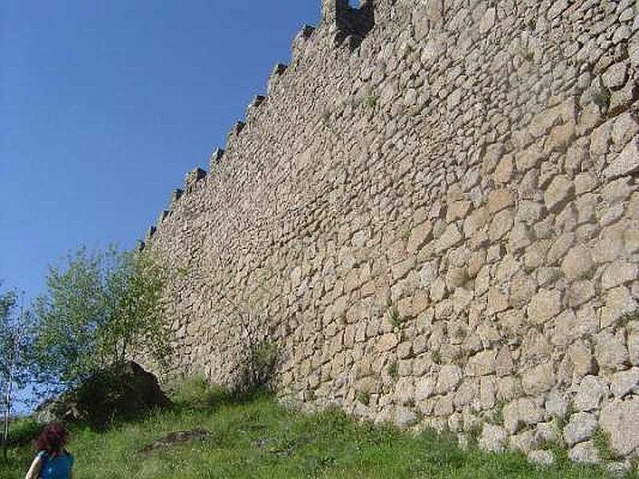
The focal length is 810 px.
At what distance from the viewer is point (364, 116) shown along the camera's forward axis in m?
11.8

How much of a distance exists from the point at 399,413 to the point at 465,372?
45.5 inches

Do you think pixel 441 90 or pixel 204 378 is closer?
pixel 441 90

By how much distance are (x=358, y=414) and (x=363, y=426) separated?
1.40 feet

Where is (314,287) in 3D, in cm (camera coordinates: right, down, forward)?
(-8, 71, 1198)

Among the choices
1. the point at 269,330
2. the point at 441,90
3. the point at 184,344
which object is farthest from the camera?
the point at 184,344

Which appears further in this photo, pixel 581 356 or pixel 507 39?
pixel 507 39

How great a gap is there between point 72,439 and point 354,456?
5.79 m

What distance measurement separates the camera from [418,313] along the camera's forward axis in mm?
9352

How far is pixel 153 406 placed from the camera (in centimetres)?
1366

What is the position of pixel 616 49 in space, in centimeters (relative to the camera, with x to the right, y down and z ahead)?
(275, -177, 747)

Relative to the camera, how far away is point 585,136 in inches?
299

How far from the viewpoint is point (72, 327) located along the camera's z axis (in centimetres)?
1476

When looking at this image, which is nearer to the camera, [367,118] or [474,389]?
[474,389]

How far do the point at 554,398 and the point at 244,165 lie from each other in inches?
388

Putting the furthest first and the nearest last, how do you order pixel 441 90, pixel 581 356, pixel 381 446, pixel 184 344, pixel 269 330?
1. pixel 184 344
2. pixel 269 330
3. pixel 441 90
4. pixel 381 446
5. pixel 581 356

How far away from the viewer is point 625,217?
22.8ft

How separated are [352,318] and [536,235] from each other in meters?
3.49

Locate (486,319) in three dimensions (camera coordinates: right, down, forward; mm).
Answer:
(1704, 821, 8242)

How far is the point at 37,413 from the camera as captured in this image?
14.6 m

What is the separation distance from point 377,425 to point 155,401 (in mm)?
5786

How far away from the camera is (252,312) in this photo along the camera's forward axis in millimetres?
13680

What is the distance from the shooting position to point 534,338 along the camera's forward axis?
7547 millimetres
